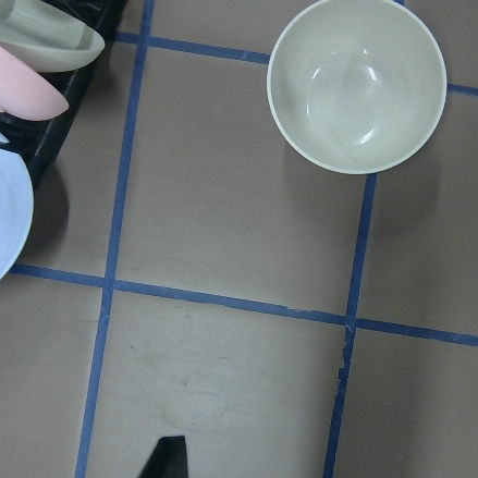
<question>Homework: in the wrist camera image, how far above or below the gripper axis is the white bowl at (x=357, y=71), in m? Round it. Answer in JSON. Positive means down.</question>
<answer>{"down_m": -0.20}</answer>
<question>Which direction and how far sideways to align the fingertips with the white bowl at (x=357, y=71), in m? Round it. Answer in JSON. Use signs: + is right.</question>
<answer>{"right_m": 0.04}</answer>
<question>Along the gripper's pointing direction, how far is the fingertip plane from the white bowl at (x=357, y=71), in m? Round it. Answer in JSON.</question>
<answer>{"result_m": 0.35}</answer>
